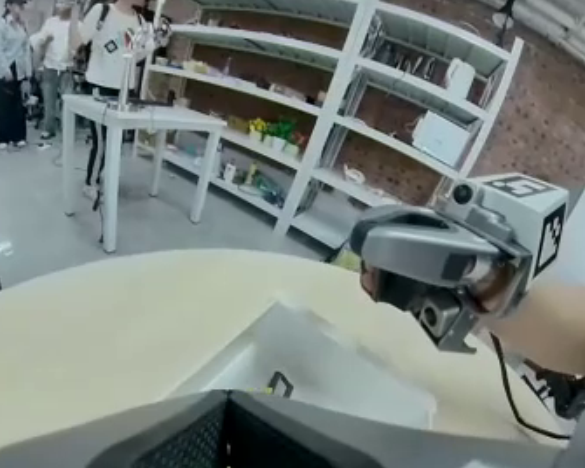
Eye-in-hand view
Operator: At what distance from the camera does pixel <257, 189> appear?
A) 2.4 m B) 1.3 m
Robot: A)
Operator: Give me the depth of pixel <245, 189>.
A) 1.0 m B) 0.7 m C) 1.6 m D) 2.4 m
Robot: D)
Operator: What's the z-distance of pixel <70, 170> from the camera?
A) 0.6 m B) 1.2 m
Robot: B)
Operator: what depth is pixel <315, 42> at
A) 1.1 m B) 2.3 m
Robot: B)
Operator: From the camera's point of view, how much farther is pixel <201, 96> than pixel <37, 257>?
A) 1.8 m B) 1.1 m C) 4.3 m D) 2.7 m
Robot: A)
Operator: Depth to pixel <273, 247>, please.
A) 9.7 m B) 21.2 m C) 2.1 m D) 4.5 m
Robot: C)
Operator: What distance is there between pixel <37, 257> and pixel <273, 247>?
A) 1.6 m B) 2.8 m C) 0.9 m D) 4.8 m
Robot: A)
